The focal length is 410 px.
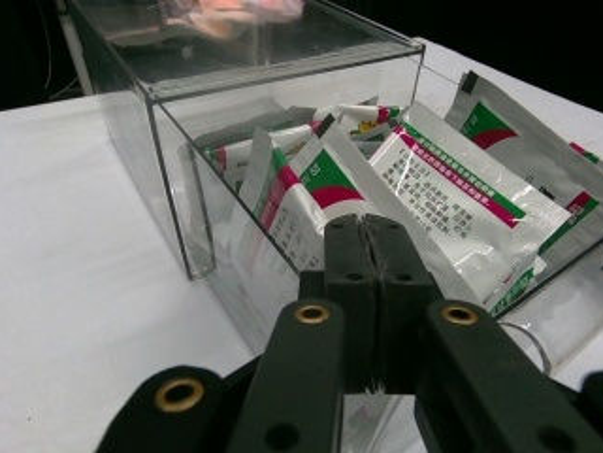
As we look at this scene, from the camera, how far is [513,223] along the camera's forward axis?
13.6 cm

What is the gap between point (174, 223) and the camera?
20.5cm

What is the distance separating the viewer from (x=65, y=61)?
158.2cm

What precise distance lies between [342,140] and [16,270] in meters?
0.208

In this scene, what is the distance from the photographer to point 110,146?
1.105 feet

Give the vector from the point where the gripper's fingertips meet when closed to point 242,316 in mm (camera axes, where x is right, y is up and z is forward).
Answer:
(-43, -36, 83)

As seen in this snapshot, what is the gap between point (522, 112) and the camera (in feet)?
0.528

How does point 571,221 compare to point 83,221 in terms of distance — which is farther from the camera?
point 83,221

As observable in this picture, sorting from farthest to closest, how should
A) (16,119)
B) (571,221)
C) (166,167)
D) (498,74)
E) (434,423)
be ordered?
(498,74), (16,119), (166,167), (571,221), (434,423)

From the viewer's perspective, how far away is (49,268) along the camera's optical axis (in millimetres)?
238

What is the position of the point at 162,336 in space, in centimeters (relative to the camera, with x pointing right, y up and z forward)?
(-7.0, -5.6, 20.9)

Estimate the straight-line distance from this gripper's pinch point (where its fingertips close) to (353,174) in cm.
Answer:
3.1

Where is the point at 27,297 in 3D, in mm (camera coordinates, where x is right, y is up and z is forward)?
(-146, -38, 223)

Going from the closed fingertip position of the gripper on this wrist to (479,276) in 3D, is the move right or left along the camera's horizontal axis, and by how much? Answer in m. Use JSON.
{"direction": "right", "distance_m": 0.045}

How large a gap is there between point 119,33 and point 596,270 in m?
0.353

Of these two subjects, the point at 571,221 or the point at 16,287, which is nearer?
the point at 571,221

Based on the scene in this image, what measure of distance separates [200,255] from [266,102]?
0.090 meters

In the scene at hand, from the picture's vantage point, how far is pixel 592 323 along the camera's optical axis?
0.223 metres

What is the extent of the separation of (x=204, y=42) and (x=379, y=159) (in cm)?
22.9

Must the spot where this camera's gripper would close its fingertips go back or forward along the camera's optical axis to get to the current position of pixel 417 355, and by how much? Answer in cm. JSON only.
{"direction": "back", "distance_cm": 3.5}

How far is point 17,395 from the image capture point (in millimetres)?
185

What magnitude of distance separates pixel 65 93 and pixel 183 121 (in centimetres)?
178.5

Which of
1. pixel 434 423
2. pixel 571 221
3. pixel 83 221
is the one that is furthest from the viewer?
pixel 83 221

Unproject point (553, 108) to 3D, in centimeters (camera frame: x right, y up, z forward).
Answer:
(27.9, 13.1, 43.7)

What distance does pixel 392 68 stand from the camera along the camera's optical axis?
0.729 ft

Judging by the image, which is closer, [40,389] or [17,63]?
[40,389]

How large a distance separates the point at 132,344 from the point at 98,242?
3.20 inches
